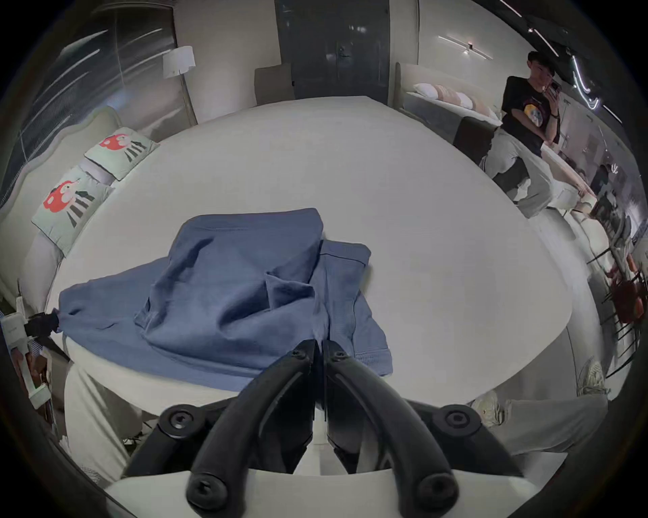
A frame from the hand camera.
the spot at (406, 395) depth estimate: 121 millimeters
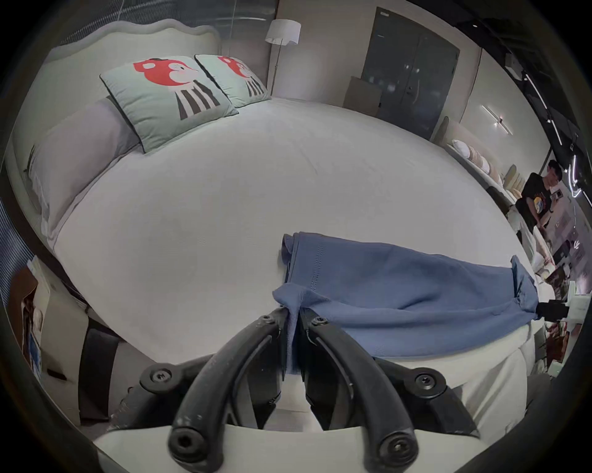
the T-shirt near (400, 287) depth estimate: 159 millimeters
